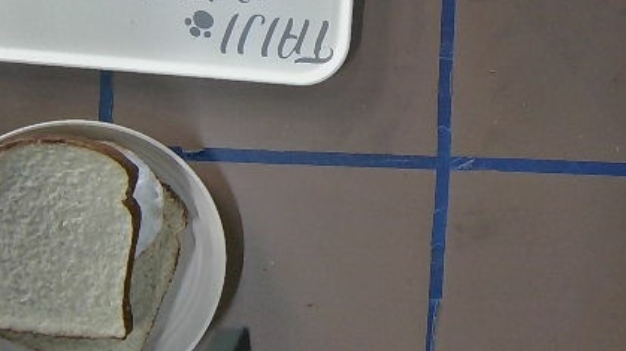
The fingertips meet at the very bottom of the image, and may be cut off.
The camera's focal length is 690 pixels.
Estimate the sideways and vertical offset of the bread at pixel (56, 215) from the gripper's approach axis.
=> left 25cm, then down 5cm
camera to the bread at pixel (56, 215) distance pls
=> around 46cm
